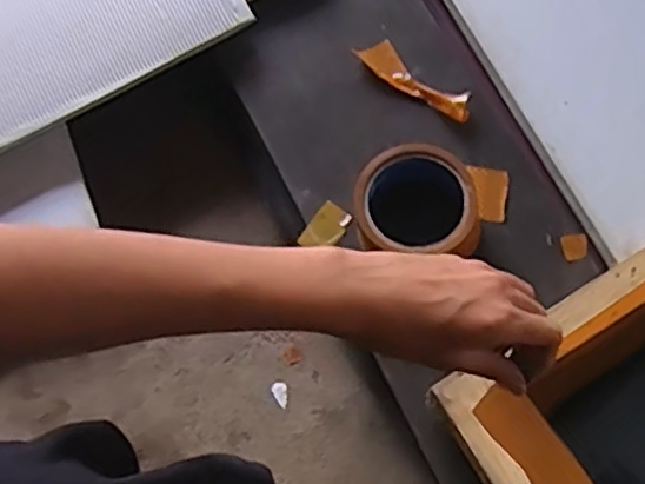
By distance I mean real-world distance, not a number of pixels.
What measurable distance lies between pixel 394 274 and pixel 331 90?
0.316 metres

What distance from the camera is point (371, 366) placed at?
2.066ft

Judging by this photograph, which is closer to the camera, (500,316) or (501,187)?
(500,316)

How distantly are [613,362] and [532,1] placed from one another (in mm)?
341

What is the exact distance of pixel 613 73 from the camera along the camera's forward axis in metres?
0.643

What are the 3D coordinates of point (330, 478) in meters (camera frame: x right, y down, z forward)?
(0.007, 0.192, 0.603)

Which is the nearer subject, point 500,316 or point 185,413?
point 500,316

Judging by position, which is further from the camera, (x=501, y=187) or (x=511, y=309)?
(x=501, y=187)

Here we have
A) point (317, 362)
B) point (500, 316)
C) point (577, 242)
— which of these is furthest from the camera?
point (317, 362)

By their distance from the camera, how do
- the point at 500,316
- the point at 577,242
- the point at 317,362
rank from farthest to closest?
the point at 317,362
the point at 577,242
the point at 500,316

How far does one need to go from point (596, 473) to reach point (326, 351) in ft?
0.797

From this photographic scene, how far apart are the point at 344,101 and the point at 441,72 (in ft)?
0.296

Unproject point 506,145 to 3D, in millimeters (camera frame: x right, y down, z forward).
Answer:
(159, -83, 628)

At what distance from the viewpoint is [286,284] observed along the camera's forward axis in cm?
35.5

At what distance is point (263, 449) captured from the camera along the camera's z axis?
0.614 metres

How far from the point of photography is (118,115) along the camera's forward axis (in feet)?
2.143

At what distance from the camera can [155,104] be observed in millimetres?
656

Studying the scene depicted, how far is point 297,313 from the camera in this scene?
0.359 meters

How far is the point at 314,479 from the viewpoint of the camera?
23.74 inches

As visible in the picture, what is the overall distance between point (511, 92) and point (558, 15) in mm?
93

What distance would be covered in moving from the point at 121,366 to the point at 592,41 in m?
0.499

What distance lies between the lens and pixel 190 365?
645mm

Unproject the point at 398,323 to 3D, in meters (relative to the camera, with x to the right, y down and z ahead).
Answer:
(0.038, 0.041, 0.368)
